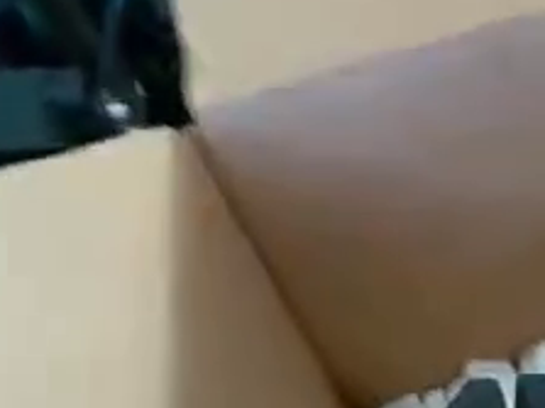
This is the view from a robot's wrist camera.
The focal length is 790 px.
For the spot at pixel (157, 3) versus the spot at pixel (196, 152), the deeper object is the spot at pixel (157, 3).
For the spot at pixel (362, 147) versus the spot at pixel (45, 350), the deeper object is the spot at pixel (362, 147).
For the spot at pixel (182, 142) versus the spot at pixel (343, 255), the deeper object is the spot at pixel (343, 255).
